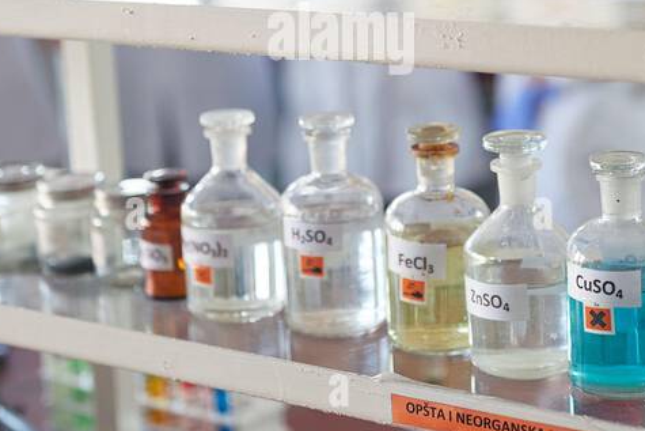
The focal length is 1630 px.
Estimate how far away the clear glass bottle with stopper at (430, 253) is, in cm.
139.3
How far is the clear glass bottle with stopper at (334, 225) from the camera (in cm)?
146.0
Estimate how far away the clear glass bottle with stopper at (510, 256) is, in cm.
133.8
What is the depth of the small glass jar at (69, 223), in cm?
169.1
